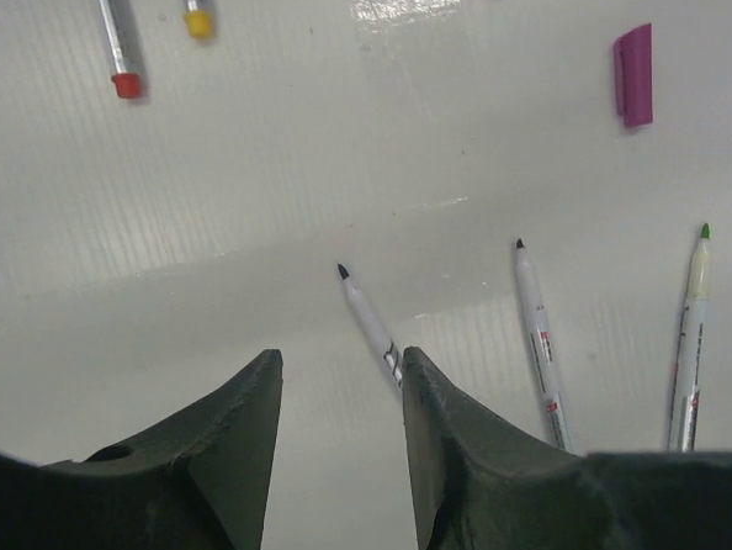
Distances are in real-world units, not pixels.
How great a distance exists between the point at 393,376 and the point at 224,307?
8.2 centimetres

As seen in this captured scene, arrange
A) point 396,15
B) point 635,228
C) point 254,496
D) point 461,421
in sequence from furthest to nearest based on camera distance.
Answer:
point 635,228, point 396,15, point 254,496, point 461,421

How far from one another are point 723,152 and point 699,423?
13.5 cm

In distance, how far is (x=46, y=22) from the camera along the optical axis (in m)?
0.19

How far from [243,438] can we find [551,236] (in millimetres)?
173

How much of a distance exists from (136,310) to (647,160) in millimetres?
242

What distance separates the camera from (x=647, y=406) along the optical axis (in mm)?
238

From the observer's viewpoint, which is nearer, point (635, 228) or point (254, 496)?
point (254, 496)

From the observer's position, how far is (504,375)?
0.751 ft

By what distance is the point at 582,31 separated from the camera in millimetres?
210

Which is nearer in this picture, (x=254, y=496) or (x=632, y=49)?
(x=254, y=496)

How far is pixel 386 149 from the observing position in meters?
0.21

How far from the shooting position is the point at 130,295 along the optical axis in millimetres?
209

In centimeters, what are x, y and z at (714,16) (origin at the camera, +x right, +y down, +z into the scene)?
(15.8, -11.7, 21.5)

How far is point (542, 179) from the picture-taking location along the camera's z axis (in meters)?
0.22

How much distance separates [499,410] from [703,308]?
0.11 meters

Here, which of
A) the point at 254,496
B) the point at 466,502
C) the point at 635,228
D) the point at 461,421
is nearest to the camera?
the point at 466,502

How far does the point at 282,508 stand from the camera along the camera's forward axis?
228 mm

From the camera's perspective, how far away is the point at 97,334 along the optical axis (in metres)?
0.21

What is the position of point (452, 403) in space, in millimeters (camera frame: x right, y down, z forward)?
(18, 26, 98)

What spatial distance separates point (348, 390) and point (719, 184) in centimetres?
20.1

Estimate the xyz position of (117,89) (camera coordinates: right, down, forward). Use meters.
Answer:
(-0.100, -0.075, 0.192)
